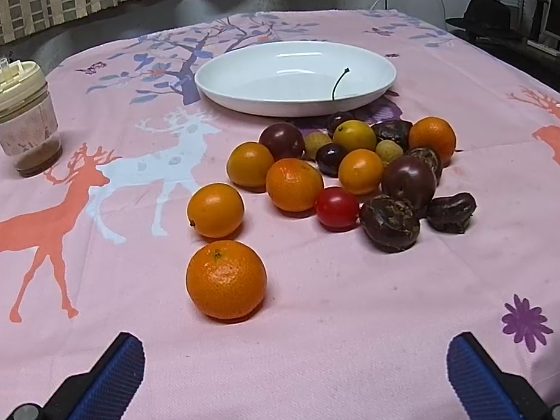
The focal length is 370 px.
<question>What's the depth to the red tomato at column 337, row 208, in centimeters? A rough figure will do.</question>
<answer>25 cm</answer>
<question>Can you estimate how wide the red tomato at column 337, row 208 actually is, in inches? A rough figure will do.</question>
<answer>1 in</answer>
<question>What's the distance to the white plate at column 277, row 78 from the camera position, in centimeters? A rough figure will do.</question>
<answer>49 cm</answer>
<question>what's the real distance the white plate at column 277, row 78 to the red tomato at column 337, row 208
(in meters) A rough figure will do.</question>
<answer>0.31 m</answer>
